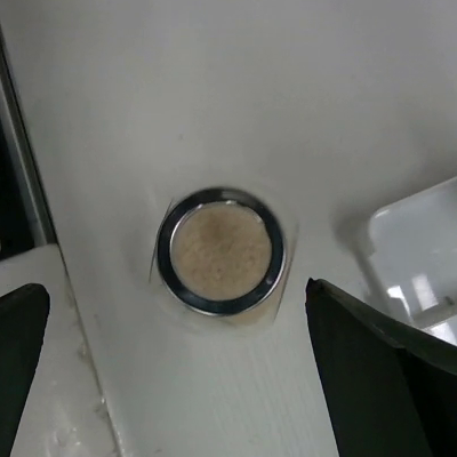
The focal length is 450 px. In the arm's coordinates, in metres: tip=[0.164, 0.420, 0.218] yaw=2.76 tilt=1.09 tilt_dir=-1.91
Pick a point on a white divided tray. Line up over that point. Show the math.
White divided tray: at (445, 257)
Where the gripper would land: (196, 304)
Gap right in the image ≈ 0.165 m
Gap up in the image ≈ 0.033 m
Image right, in the arm's axes = (cos(yaw), sin(yaw)) = (cos(2.76), sin(2.76)) = (-0.928, 0.372)
Image up, in the arm's axes = (-sin(yaw), cos(yaw)) = (-0.372, -0.928)
Move = gap right · image right + gap up · image up = 0.165 · (-0.928, 0.372) + 0.033 · (-0.372, -0.928) = (-0.165, 0.031) m
Target = tip + move = (0.164, 0.420) + (-0.165, 0.031) = (-0.001, 0.451) m
Distance to move = √((-0.165)² + 0.031²) = 0.168 m
Already lined up (within 0.02 m)? 0.168 ≥ 0.02, so no
